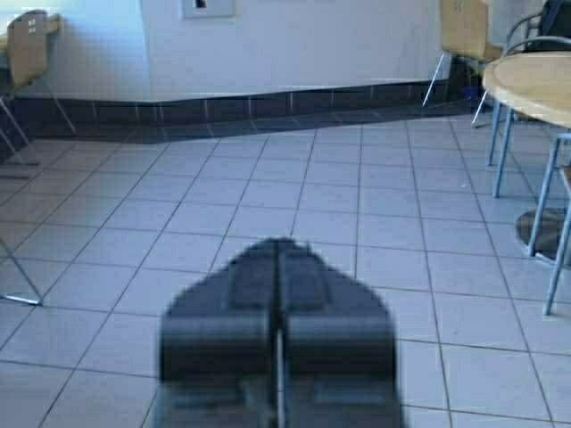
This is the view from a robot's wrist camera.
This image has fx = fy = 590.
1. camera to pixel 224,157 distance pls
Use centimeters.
Approximately 289.8cm.
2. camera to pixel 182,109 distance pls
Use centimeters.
Approximately 312.3cm.
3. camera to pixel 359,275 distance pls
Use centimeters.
Approximately 205.5cm.
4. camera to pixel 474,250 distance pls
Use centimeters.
Approximately 217.9cm.
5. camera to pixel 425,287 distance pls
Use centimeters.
Approximately 199.7cm.
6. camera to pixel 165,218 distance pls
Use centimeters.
Approximately 242.5cm.
